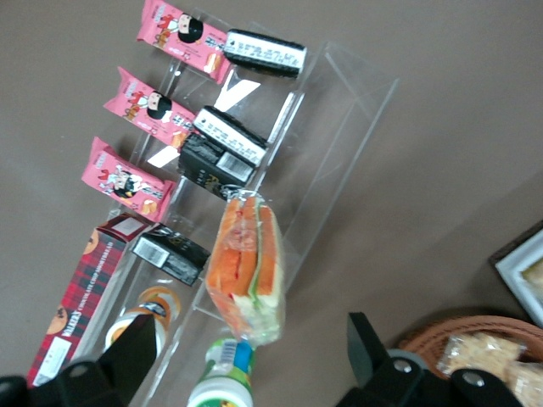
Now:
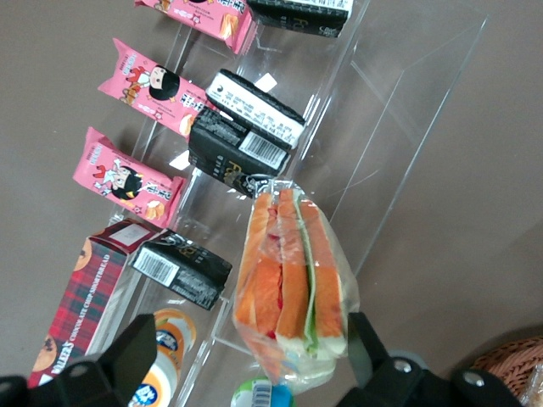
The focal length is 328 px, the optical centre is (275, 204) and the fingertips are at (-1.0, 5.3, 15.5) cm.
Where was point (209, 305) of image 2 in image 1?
[191, 282]
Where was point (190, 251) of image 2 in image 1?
[177, 241]
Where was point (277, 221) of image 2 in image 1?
[241, 221]
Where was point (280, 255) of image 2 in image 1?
[240, 245]
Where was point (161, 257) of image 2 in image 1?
[155, 245]
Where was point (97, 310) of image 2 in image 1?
[101, 286]
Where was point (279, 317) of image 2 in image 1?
[235, 284]
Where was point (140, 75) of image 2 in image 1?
[140, 98]
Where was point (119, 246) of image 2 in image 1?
[120, 235]
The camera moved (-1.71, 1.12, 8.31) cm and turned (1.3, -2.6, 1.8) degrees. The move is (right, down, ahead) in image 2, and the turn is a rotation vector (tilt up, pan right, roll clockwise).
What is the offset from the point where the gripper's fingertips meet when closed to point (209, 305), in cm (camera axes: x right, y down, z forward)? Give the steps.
In image 1: (191, 282)
Lens distortion: small
Without the rotation = (191, 282) rotated by (-1.3, 2.6, -1.8) degrees = (209, 291)
Shift in y = 291 − 305 = -14 px
Pixels from centre = 291 − 204 = 87 px
Depth = (focal length × move down − pixels from centre × move ahead) / shift = (328 × 1.12 − 87 × 8.31) / (-14) = (367.36 − 722.97) / (-14) = -355.61 / (-14) = 25.4 cm
Right of the camera = (x − centre x) × depth / focal length = (209 − 275) × 25.4 / 328 = -5.1 cm
Down from the camera = (y − centre y) × depth / focal length = (305 − 204) × 25.4 / 328 = 7.8 cm
Offset = (right, down, depth) − fingertips = (-5.1, 7.8, 25.4) − (-1.0, 5.3, 15.5) = (-4.1, 2.5, 9.9) cm
Between the fingers? no
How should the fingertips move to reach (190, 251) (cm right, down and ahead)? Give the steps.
In image 1: (177, 241)
Lens distortion: small
Without the rotation = (177, 241) rotated by (-1.3, 2.6, -1.8) degrees = (194, 251)
Shift in x = 194 − 190 = 4 px, too small to triangulate
Estimated depth ≈ 27.5 cm
Right of the camera = (x − centre x) × depth / focal length = (190 − 275) × 27.5 / 328 = -7.1 cm
Down from the camera = (y − centre y) × depth / focal length = (251 − 204) × 27.5 / 328 = 3.9 cm
Offset = (right, down, depth) − fingertips = (-7.1, 3.9, 27.5) − (-1.0, 5.3, 15.5) = (-6.1, -1.4, 12.0) cm
Between the fingers? no
